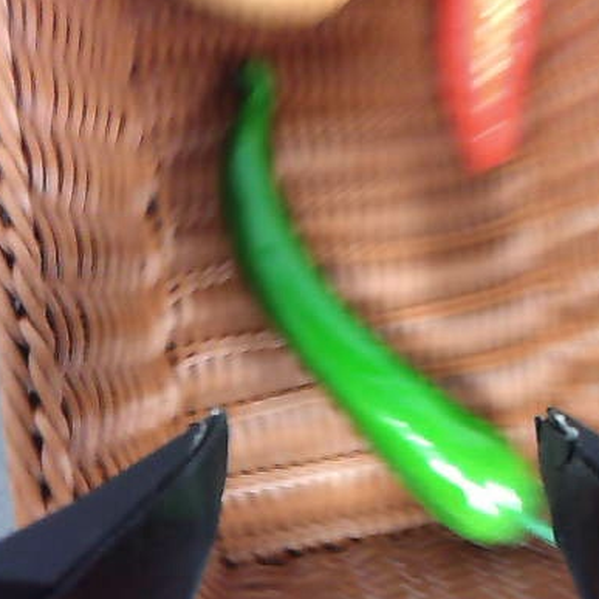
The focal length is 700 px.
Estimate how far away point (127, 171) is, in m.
0.212
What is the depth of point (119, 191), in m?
0.206
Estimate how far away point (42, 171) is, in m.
0.174
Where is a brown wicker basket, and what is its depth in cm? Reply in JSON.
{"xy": [67, 229], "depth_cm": 17.9}
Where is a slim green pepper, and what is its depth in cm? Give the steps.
Pixel: (352, 355)
Edge pixels: (231, 136), (505, 545)
Apparent size = sqrt((505 - 231)^2 + (545 - 136)^2) = 492 px
Real size: about 14.6 cm
Distance = focal length * real size / apparent size = 700 * 14.6 / 492 = 20.8 cm
